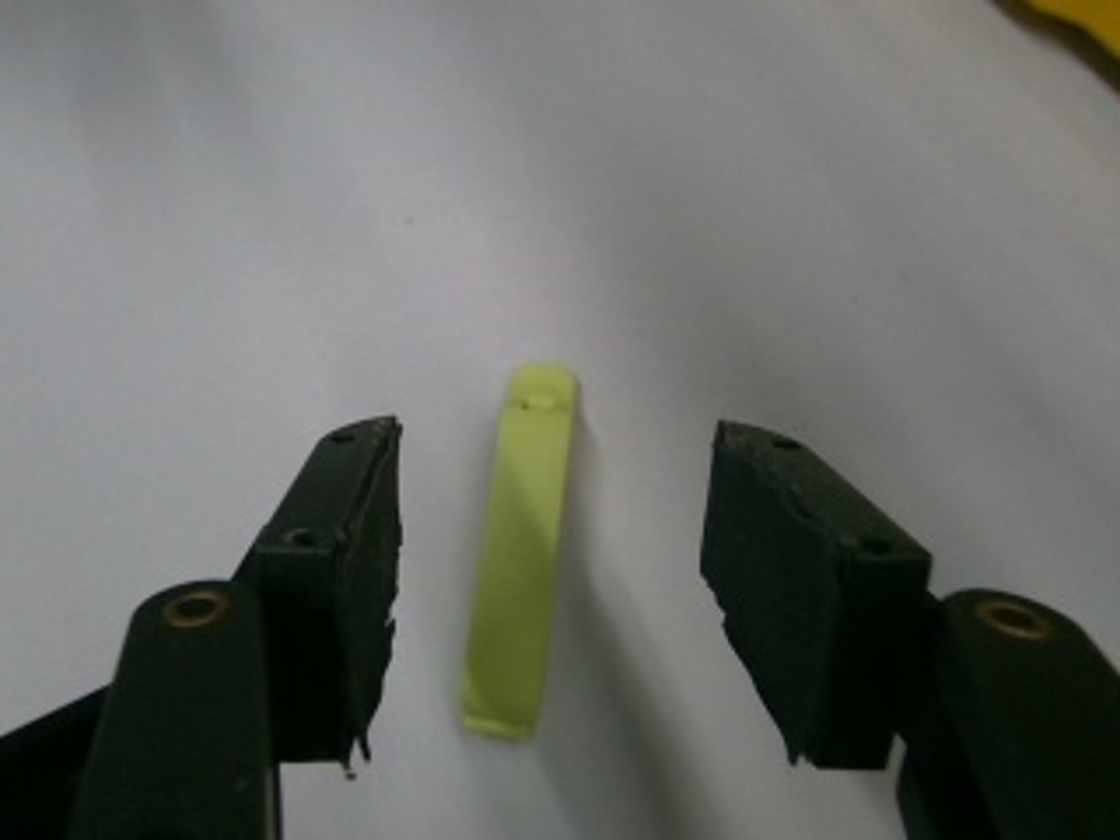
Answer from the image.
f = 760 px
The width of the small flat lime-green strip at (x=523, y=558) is 1.3 cm.
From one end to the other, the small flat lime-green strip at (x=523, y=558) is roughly 6.7 cm.
